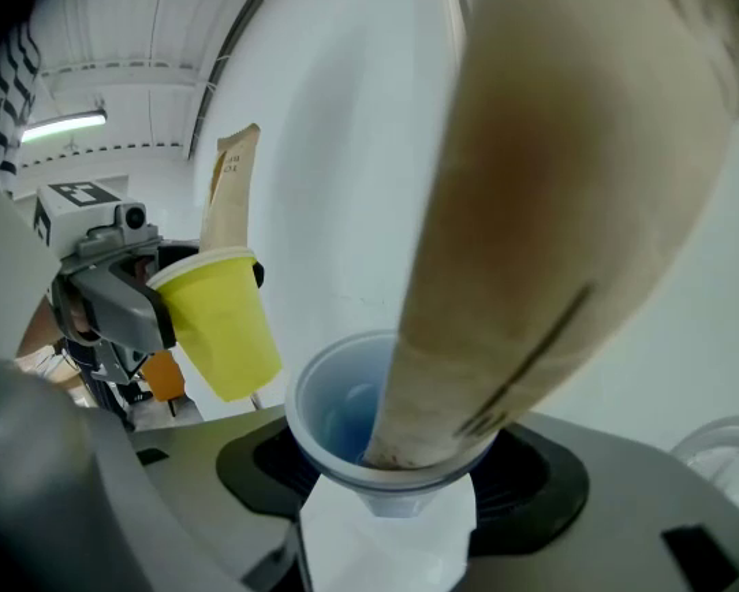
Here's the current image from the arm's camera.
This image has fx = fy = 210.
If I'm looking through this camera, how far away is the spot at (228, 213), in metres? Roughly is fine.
About 0.12 metres from the camera.
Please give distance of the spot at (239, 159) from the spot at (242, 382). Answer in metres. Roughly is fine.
Estimated: 0.16 metres.
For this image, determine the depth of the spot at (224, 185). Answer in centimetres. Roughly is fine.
12 centimetres.
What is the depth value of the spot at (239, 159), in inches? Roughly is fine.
Roughly 5 inches from the viewpoint.
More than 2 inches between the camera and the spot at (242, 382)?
yes
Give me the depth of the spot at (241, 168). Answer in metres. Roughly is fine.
0.13 metres from the camera.
